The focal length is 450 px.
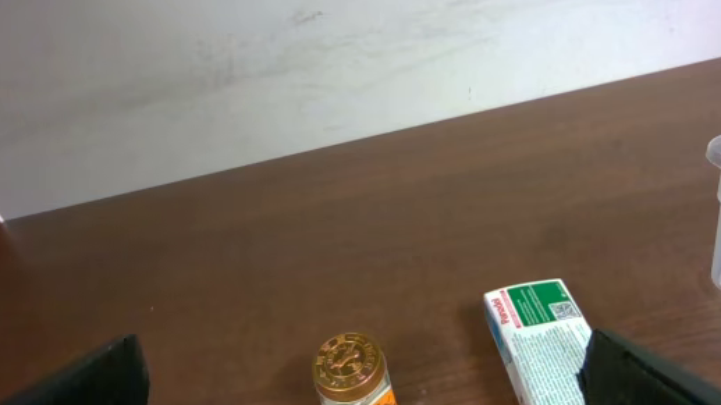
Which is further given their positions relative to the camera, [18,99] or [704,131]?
[18,99]

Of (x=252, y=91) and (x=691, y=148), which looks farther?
(x=252, y=91)

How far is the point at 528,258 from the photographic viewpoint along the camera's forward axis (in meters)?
0.355

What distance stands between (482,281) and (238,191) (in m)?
0.353

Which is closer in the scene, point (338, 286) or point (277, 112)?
point (338, 286)

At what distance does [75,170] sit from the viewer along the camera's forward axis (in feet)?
2.133

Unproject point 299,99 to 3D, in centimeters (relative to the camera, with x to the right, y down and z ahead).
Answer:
(-8.1, -13.9, 60.8)

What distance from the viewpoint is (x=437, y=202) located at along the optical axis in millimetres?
454

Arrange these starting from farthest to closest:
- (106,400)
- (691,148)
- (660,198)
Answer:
1. (691,148)
2. (660,198)
3. (106,400)

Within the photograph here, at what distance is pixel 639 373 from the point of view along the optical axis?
0.247 feet

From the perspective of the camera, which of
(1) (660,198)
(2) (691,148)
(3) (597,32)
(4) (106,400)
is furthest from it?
(3) (597,32)

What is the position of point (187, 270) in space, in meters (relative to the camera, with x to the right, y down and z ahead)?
(-0.172, 0.068, 0.452)

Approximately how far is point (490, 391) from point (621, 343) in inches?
8.04

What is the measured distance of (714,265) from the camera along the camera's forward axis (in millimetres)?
289

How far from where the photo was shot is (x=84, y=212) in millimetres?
645

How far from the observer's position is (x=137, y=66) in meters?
0.579

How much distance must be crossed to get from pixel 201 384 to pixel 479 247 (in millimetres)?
239

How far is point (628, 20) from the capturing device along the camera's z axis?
56.8cm

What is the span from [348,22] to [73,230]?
17.66 inches

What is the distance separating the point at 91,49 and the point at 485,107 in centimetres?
51.8

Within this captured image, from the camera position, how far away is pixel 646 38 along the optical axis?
0.580 m

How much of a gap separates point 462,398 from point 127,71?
557 millimetres

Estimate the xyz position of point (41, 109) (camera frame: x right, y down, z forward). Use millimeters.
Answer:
(-427, -125, 604)
